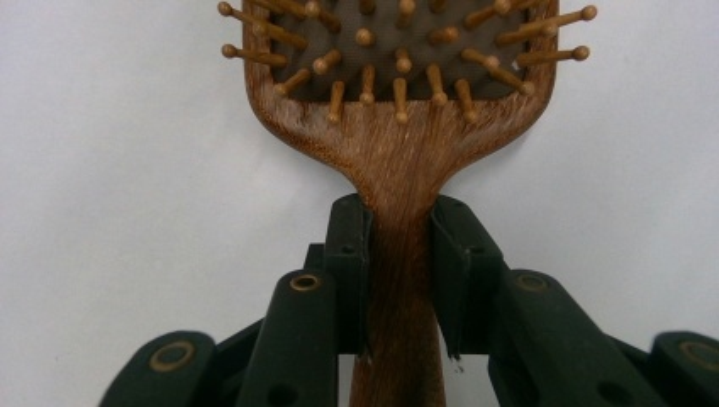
The distance from the camera to the point at (448, 277) is 0.076 m.
The point at (329, 268) appears at a camera distance of 0.071 m.
Along the camera's viewing axis, the wooden hairbrush located at (399, 128) is 0.083 m out.
Measured in 3D, the distance from the point at (465, 228) to the wooden hairbrush located at (399, 128) is 0.026 m.
The point at (551, 301) is at a depth of 0.061 m.
The depth at the point at (565, 212) is 0.110 m.
distance from the point at (156, 355) to the point at (565, 212) is roughly 0.109 m
